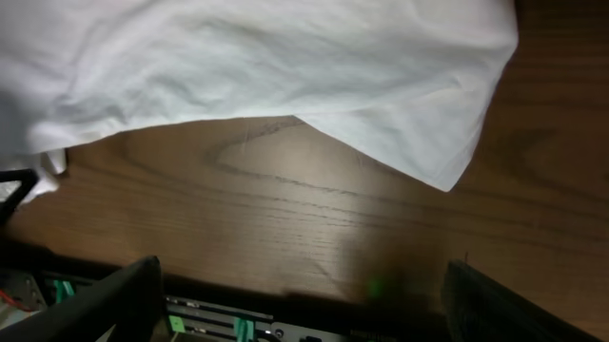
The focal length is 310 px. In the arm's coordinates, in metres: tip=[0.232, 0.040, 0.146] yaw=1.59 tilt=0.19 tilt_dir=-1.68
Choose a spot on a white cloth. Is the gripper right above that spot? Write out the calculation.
White cloth: at (382, 67)
Spot straight below the gripper: (341, 136)
Error right in the image ≈ 0.025 m
Error up in the image ≈ 0.051 m
Image right, in the arm's axes = (cos(yaw), sin(yaw)) = (cos(1.59), sin(1.59)) = (-0.019, 1.000)
Image up, in the arm's axes = (-sin(yaw), cos(yaw)) = (-1.000, -0.019)
Move = error right · image right + error up · image up = 0.025 · (-0.019, 1.000) + 0.051 · (-1.000, -0.019) = (-0.051, 0.024) m
Target = tip + move = (0.232, 0.040) + (-0.051, 0.024) = (0.181, 0.064) m
Length of the move = √((-0.051)² + 0.024²) = 0.056 m
Lined up (within 0.02 m)? 0.056 ≥ 0.02, so no
